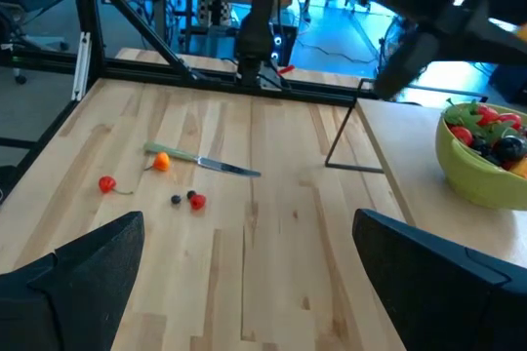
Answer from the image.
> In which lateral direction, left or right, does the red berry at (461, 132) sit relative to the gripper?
right
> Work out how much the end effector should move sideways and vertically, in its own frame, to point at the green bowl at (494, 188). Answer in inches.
right 9.6, then down 2.4
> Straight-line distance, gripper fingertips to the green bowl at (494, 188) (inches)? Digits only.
12.2
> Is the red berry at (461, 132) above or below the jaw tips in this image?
above
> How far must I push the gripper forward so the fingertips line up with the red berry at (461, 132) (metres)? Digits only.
0.233
